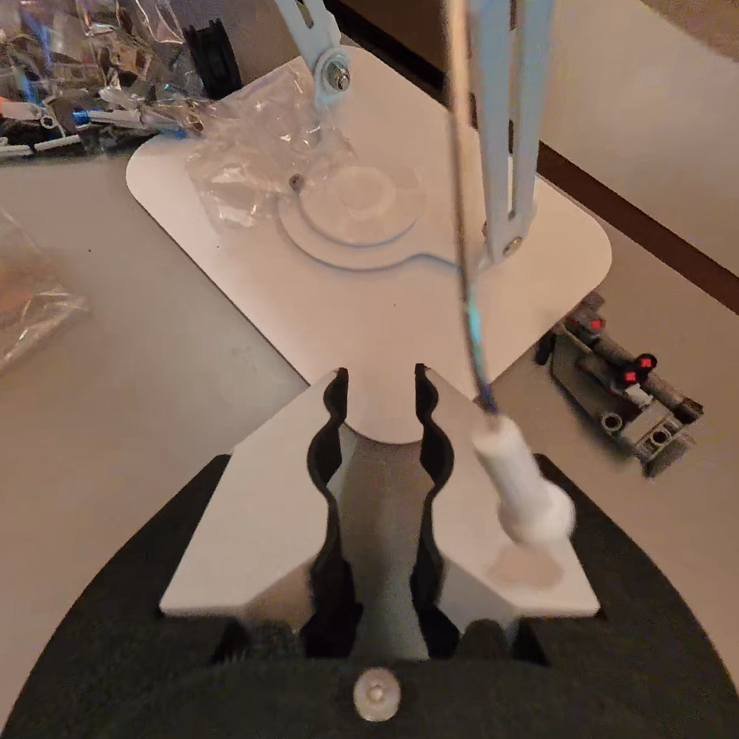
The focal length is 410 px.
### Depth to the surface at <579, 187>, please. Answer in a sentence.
Its depth is about 23.5 cm.

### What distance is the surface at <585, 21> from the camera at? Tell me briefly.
Roughly 29.6 cm.

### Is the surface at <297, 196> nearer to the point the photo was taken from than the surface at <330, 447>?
no

